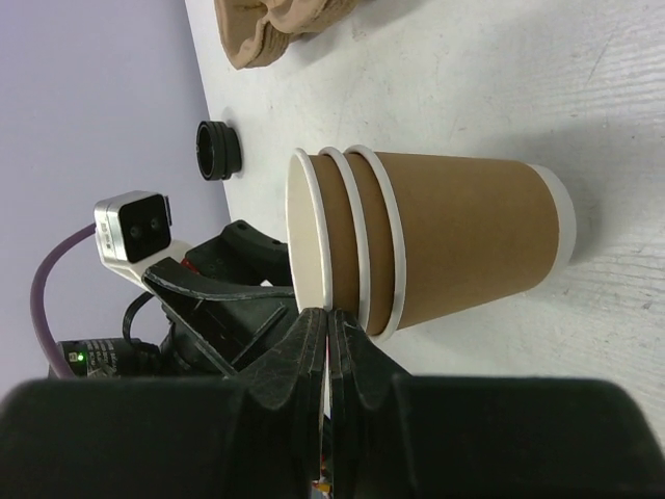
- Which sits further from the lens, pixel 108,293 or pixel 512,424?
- The more distant is pixel 108,293.
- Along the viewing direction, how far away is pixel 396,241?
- The depth is 146 millimetres.
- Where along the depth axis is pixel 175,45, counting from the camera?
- Roughly 741 millimetres.
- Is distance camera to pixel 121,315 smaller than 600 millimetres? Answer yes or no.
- no
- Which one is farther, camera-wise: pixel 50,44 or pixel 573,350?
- Pixel 50,44, it's more distant.
